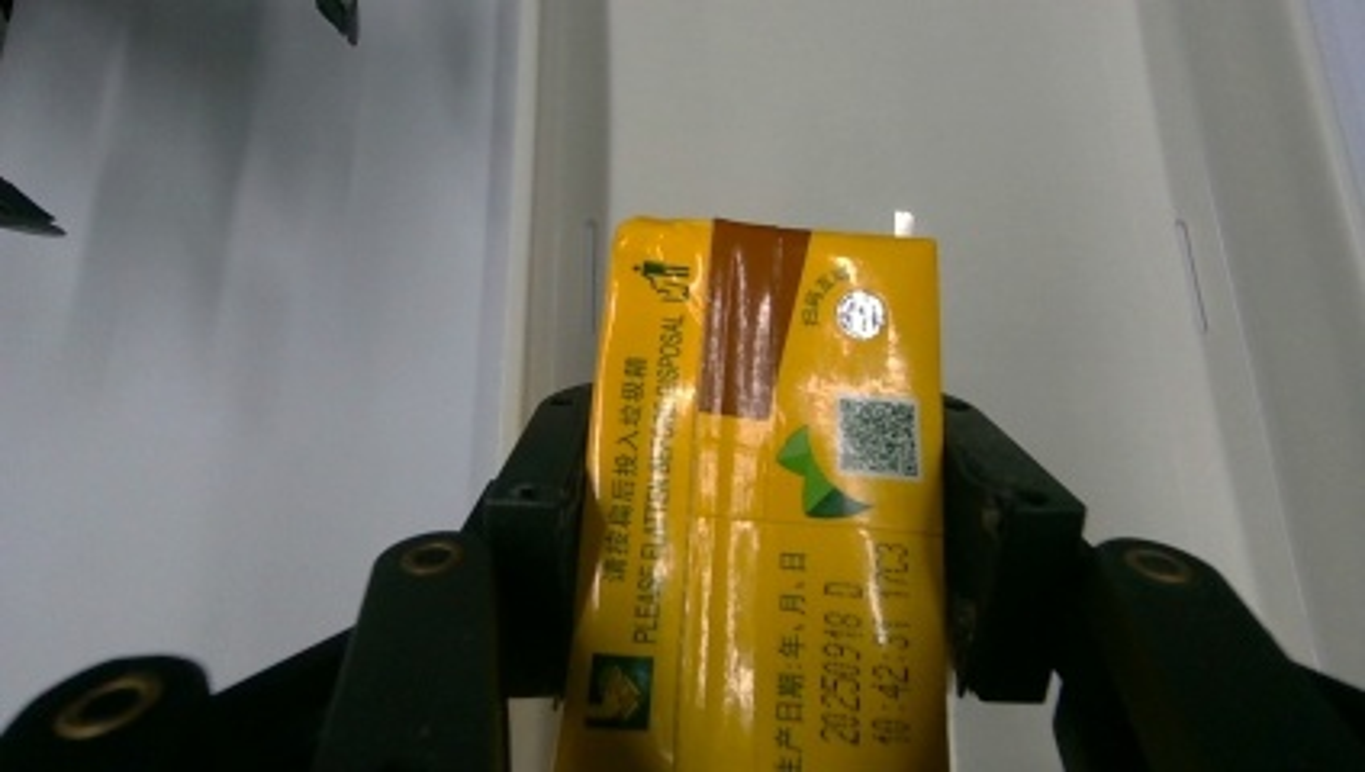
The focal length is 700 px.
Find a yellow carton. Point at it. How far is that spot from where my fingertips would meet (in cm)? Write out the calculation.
Where the fingertips would meet: pixel (736, 439), depth ≈ 11.2 cm
Yellow carton: pixel (754, 664), depth ≈ 7.5 cm
Ahead = object depth - fingertip depth = 7.5 - 11.2 = -3.7 cm
Right of the fingertips ≈ -0.1 cm
Down from the fingertips ≈ 2.1 cm
Total distance = √(ahead² + right² + down²) = √((-3.7)² + (-0.1)² + 2.1²) = 4.3 cm
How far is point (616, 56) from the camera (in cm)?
21.5
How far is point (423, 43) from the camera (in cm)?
21.9
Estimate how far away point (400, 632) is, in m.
0.059
